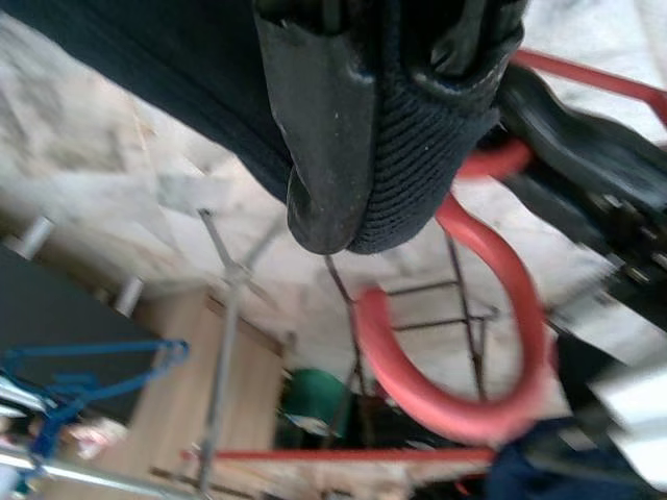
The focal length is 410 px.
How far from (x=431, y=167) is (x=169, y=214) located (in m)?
1.412

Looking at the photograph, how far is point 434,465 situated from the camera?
2.874 ft

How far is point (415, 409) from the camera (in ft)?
0.298

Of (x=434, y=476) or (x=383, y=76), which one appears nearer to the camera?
(x=383, y=76)

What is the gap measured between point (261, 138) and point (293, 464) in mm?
1009

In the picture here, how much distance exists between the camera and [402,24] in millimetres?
69

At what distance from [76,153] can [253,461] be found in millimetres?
983

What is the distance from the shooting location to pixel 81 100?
1052 millimetres

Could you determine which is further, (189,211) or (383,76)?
(189,211)

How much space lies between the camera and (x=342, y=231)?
78 mm

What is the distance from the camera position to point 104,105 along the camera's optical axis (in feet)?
3.463

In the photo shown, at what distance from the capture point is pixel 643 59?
887 millimetres

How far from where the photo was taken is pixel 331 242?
0.091m

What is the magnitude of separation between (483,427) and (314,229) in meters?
0.058

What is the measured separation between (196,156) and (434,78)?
3.864 feet

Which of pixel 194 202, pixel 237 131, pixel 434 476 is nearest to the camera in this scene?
pixel 237 131

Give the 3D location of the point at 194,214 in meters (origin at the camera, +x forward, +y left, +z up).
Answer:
(1.345, 0.448, 0.144)

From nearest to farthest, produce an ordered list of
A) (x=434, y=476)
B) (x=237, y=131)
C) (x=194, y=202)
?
(x=237, y=131) < (x=434, y=476) < (x=194, y=202)

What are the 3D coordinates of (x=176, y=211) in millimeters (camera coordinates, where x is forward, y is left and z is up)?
(1346, 506, 151)

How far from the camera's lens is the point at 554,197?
0.536ft

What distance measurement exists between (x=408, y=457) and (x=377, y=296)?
906mm

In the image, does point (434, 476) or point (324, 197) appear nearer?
point (324, 197)

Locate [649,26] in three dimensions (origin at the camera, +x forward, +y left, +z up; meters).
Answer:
(0.846, -0.649, 0.476)
